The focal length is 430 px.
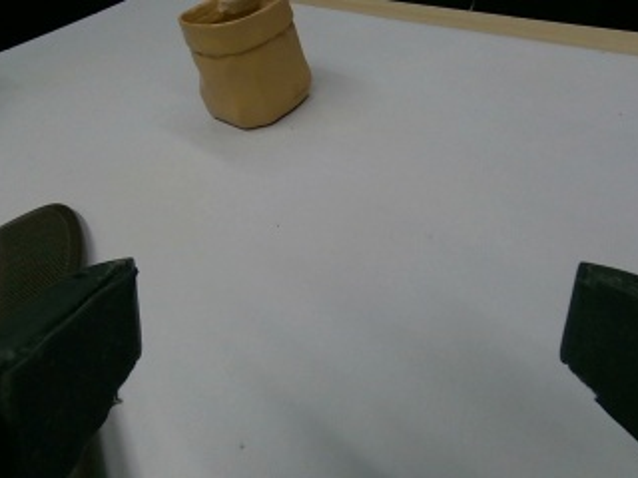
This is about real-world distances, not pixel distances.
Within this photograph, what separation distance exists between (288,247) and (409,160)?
0.318 feet

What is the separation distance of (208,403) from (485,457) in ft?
0.35

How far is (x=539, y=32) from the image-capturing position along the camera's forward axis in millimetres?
386

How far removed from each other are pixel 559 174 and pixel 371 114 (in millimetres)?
128

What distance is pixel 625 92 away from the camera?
28.7 cm

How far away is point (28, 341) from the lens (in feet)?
0.19

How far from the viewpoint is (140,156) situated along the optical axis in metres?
0.31

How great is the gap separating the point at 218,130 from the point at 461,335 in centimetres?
23.0

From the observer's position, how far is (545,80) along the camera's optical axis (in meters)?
0.31

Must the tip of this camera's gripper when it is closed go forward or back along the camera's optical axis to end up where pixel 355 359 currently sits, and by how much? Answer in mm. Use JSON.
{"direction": "forward", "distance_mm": 70}

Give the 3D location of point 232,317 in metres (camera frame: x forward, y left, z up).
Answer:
(0.206, 0.041, -0.038)

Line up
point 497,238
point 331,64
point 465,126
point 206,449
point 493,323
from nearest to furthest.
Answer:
1. point 206,449
2. point 493,323
3. point 497,238
4. point 465,126
5. point 331,64

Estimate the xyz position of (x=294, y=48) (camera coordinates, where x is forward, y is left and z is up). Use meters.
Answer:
(0.306, 0.018, 0.135)

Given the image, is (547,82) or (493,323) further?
(547,82)

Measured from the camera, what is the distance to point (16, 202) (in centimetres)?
29.6

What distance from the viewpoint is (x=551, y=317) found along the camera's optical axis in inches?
7.24

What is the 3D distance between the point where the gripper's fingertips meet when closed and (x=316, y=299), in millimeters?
96

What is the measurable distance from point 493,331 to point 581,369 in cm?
10.0

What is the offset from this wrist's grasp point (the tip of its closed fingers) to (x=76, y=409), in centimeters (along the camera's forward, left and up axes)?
(-4.6, 4.3, -1.8)

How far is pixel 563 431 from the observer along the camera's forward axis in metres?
0.15

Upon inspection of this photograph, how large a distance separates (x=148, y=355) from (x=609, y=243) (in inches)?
8.70

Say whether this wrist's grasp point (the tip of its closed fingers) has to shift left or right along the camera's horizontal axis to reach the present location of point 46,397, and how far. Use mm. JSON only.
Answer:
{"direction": "left", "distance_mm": 44}

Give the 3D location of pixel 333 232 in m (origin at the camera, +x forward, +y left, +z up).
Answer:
(0.235, -0.008, 0.004)

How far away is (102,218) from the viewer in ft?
0.89

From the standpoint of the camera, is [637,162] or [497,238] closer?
[497,238]

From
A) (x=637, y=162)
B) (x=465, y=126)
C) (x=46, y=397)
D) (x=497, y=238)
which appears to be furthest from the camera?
(x=465, y=126)
